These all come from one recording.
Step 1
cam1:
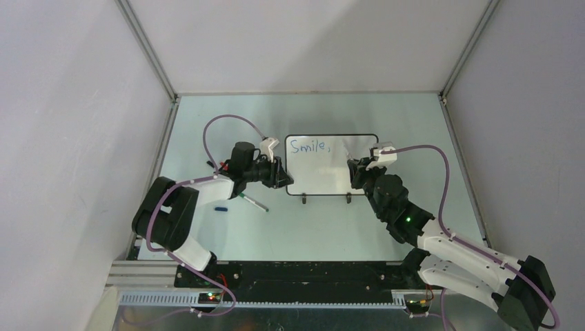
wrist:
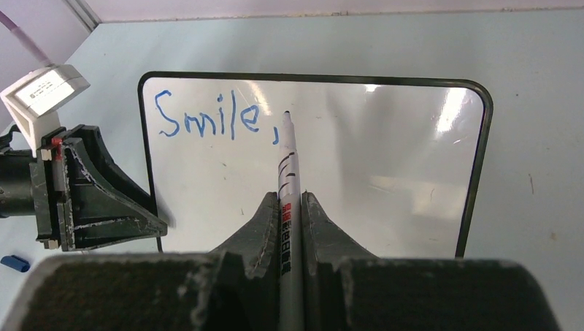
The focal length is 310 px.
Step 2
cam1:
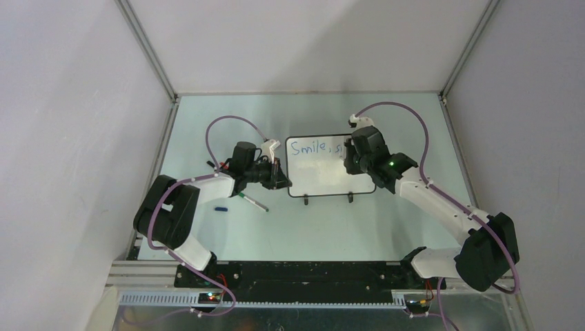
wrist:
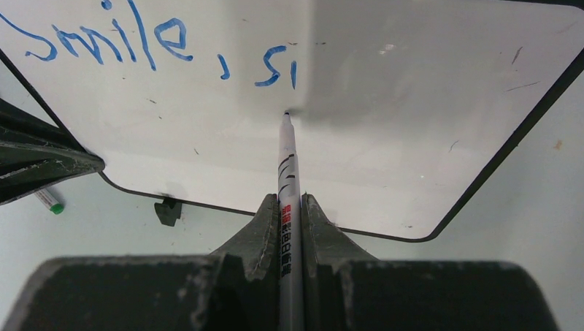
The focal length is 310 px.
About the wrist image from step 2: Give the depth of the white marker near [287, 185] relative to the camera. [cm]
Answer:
13.1cm
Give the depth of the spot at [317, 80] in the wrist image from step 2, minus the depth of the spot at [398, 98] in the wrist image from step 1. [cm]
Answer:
-7.1cm
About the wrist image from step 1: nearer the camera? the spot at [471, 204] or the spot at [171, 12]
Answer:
the spot at [471, 204]
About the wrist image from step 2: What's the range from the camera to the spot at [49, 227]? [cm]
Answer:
34.0cm
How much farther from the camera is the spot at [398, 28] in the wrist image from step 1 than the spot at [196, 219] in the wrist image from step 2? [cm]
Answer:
20.6cm
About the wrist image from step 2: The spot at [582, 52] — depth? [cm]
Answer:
12.1cm
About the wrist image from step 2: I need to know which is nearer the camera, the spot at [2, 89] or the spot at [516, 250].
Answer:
the spot at [516, 250]
